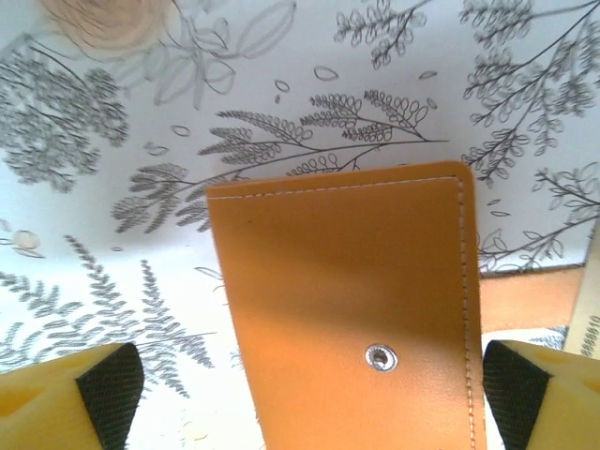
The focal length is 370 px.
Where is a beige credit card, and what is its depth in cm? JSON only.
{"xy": [582, 341], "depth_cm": 12.5}
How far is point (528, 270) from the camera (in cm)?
12.0
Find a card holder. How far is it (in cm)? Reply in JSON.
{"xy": [351, 274], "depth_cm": 9.7}
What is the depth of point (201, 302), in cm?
13.3
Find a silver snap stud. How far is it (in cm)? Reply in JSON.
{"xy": [382, 358], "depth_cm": 10.1}
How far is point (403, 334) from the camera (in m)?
0.097
